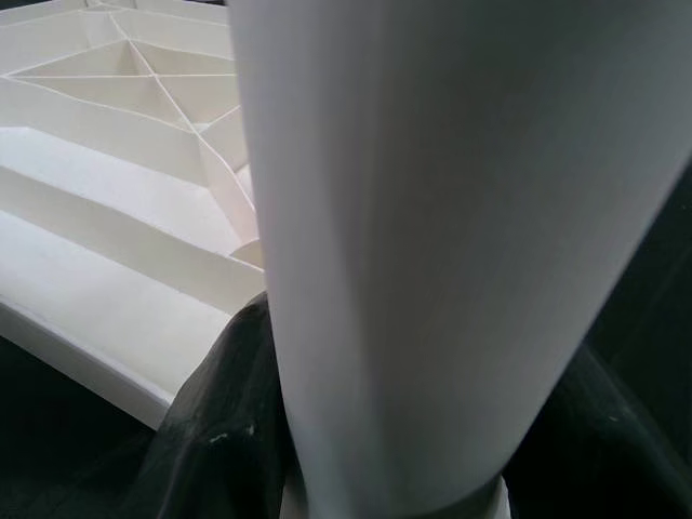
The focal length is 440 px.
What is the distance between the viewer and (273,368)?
6.1 centimetres

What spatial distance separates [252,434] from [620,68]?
57 millimetres

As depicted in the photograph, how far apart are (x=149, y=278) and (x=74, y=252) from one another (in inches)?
1.45

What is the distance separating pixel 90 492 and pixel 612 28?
0.466 feet

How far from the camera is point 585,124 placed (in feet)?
0.150

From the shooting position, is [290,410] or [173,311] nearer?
[290,410]

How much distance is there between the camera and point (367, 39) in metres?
0.043

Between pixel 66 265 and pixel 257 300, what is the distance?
13.2 centimetres

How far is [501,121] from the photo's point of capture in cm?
4.5

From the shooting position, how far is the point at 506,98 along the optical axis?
0.143 feet

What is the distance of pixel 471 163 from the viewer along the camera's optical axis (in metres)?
0.047

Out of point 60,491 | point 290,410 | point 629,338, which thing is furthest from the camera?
point 629,338

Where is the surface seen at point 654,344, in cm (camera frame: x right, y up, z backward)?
(11.8, -3.5, -16.8)

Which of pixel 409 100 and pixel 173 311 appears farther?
pixel 173 311

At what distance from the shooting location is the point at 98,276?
0.533 feet

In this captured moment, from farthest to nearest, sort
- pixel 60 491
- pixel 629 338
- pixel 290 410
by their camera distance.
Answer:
pixel 629 338
pixel 60 491
pixel 290 410

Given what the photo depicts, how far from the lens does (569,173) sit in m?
0.048

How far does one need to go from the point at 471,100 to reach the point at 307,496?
58 mm

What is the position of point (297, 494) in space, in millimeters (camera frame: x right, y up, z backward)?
(-8, -36, -65)

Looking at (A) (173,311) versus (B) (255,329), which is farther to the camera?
(A) (173,311)

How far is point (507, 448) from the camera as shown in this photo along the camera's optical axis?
0.059 m

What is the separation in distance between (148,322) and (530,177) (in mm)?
133

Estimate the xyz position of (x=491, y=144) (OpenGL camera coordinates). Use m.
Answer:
(0.015, 0.012, -0.046)
